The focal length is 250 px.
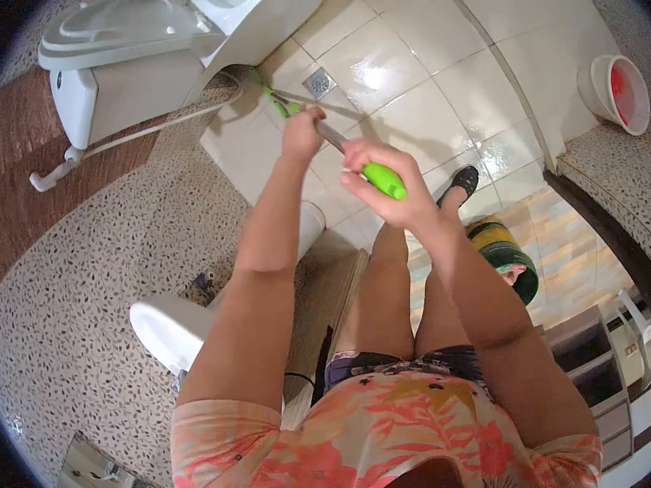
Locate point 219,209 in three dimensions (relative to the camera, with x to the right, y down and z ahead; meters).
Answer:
(-0.485, -0.156, 1.058)

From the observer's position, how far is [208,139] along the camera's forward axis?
1.07 meters

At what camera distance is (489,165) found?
29.99 inches

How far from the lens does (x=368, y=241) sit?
3.711 ft

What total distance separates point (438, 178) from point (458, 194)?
9.7 centimetres

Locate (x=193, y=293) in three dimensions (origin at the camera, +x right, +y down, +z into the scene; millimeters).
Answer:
(-485, 179, 814)

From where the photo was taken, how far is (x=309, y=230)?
1051 mm

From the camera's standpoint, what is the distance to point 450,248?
24.3 centimetres

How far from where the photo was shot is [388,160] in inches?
9.52

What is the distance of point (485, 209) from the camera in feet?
2.87

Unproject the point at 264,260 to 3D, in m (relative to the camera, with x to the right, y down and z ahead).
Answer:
(-0.076, 0.020, 0.304)

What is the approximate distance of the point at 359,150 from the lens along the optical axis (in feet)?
0.88

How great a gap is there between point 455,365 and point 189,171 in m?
1.19

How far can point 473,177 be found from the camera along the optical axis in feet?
2.63
